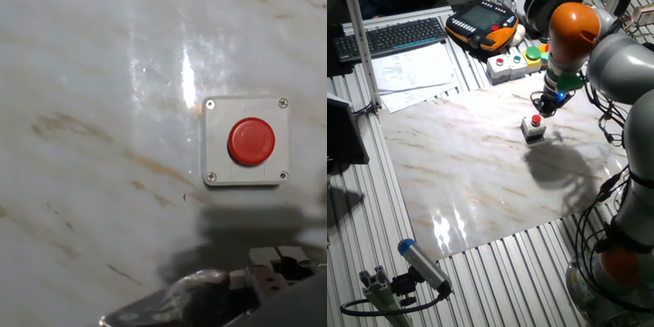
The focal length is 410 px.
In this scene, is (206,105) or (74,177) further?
(74,177)

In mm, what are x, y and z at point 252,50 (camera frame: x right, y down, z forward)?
(84, -108, 387)

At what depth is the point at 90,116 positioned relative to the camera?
40.3 cm

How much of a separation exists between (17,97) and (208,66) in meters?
0.183

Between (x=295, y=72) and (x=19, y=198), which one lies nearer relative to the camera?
(x=295, y=72)

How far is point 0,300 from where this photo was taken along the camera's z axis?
0.416m

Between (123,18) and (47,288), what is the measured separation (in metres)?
0.268

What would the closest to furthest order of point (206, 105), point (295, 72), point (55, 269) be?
1. point (206, 105)
2. point (295, 72)
3. point (55, 269)

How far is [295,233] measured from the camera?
0.393 metres

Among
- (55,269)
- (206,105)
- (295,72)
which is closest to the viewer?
(206,105)

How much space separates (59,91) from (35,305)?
0.682 ft

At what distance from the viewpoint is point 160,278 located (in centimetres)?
40.4

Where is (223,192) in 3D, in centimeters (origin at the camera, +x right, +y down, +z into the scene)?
(5.9, 2.9, 39.6)

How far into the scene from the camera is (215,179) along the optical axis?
12.95 inches

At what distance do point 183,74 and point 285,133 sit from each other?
0.408 ft

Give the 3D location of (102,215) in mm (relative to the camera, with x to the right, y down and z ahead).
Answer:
(-59, 51, 406)

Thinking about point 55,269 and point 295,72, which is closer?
point 295,72

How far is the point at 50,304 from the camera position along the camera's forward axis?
16.25 inches

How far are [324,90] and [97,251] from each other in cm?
26.8

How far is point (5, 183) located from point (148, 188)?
0.445 ft

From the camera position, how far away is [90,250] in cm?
40.8

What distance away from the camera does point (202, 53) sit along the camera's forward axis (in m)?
0.391

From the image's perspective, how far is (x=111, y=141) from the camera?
0.403 meters
